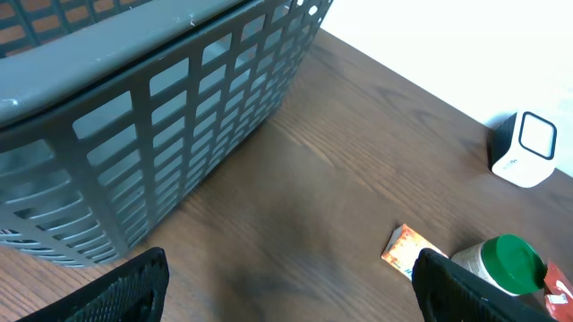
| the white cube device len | 137 mm. |
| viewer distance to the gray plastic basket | 124 mm. |
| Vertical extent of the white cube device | 81 mm. |
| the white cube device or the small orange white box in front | The small orange white box. |
